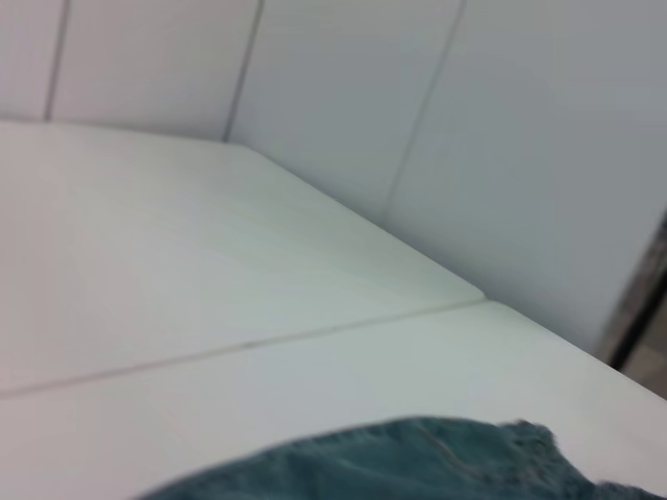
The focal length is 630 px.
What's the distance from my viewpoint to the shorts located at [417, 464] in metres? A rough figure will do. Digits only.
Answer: 0.46
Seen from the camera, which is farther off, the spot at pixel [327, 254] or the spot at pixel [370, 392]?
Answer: spot at pixel [327, 254]
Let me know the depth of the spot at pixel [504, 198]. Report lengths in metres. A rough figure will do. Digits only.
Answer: 0.95
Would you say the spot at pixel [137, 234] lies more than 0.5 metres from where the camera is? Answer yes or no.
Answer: Yes.
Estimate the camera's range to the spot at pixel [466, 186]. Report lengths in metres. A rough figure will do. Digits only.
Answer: 0.98
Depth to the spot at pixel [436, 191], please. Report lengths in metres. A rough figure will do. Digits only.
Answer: 1.01
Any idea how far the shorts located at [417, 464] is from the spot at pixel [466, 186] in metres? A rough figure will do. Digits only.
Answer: 0.60
